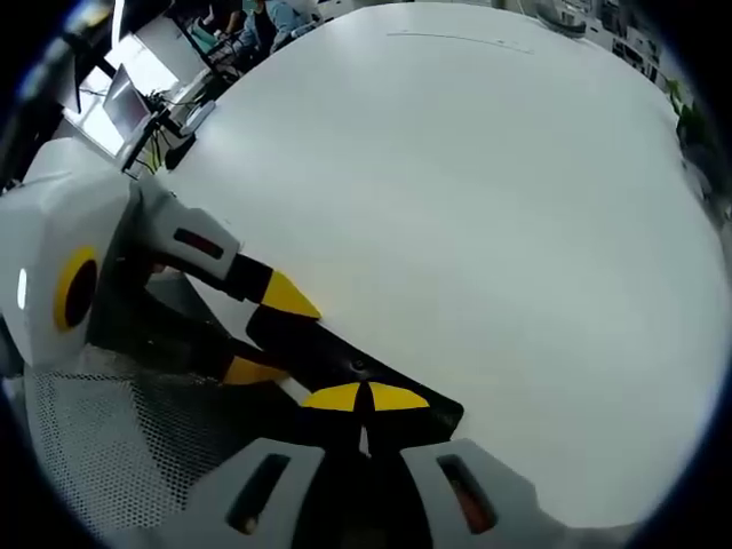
Give me the difference in range between point (530, 256) and point (188, 372), the first being farther. I need it in mm. Answer in JSON.
Answer: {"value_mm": 34}
Can you measure the remote @ (355, 368) to point (364, 184)? I need it in mm. Answer in JSON.
Answer: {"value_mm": 138}
How far back from the lens is the remote @ (355, 368)? I need it in mm. Answer in JSON.
Answer: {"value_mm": 137}
Of the two, point (364, 184) and point (516, 246), which is closest to the camera? Answer in JSON.
Answer: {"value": "point (516, 246)"}
Of point (342, 311) and point (183, 349), which sits deeper in the scene? Answer in JSON.
Answer: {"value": "point (342, 311)"}
camera to point (503, 302) distance pls
I need it in mm. Answer in JSON.
Answer: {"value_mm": 129}
